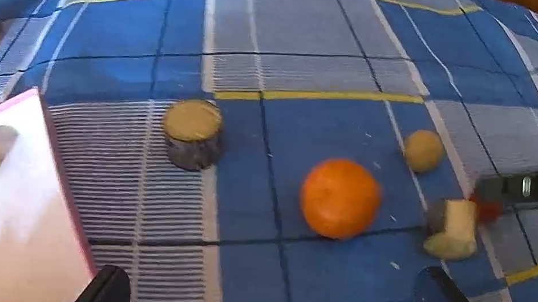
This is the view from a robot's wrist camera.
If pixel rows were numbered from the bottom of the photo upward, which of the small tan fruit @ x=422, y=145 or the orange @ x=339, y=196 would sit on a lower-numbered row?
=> the orange
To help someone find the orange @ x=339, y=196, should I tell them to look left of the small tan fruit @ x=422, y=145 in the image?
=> yes
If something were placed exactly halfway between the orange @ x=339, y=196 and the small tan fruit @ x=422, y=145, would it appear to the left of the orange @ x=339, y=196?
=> no
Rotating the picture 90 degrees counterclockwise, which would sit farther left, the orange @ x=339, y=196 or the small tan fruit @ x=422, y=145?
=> the small tan fruit
